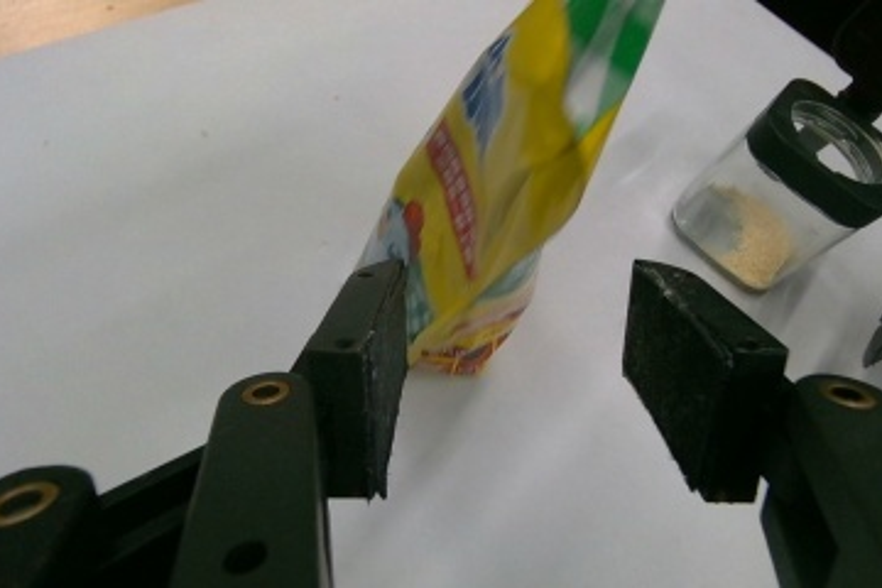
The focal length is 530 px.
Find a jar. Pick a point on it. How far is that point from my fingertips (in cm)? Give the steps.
Where the fingertips would meet: at (513, 303), depth ≈ 11.2 cm
Jar: at (802, 182), depth ≈ 25.2 cm
Forward = object depth − fingertip depth = 25.2 − 11.2 = 14.0 cm
Right of the fingertips ≈ 15.1 cm
Down from the fingertips ≈ -5.5 cm
Total distance = √(forward² + right² + down²) = √(14.0² + 15.1² + (-5.5)²) = 21.3 cm
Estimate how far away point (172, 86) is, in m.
0.26
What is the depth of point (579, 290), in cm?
27.3
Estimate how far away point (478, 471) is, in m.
0.21
